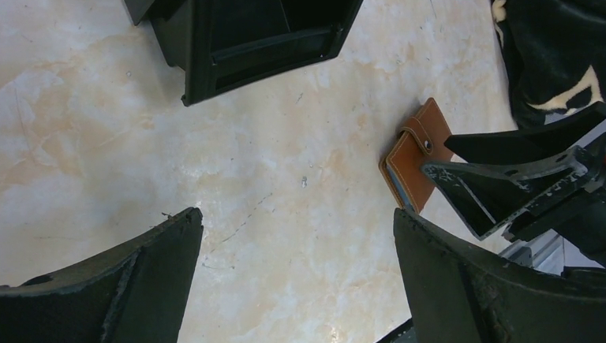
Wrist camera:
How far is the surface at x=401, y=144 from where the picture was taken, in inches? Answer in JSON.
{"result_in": 12.4}
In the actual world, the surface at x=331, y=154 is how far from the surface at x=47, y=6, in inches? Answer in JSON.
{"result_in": 7.9}
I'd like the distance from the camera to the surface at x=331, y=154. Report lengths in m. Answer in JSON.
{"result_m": 0.283}
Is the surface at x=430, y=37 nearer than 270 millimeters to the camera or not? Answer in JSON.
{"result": false}
